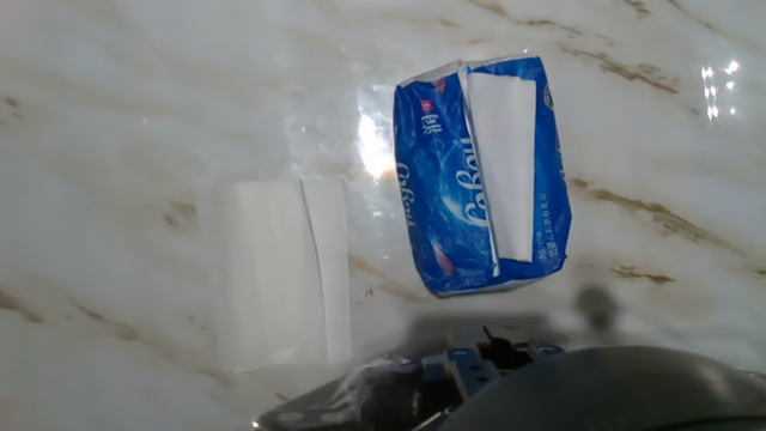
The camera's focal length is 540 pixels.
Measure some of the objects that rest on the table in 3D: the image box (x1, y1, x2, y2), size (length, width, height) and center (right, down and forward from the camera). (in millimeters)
- blue tissue pack: [394, 56, 571, 297], [147, 106, 44], [65, -25, 368] mm

